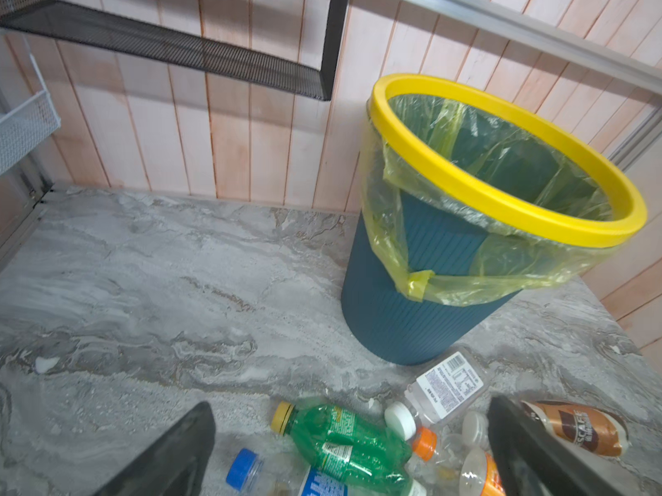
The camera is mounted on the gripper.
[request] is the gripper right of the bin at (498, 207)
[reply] No.
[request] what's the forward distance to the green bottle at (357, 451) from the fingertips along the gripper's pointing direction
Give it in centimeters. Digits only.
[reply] 11.7
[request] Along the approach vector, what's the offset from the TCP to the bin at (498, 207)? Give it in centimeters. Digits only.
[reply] 12.0
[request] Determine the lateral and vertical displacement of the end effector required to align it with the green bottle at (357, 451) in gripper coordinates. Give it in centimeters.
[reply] 0.9 to the right, 22.0 down
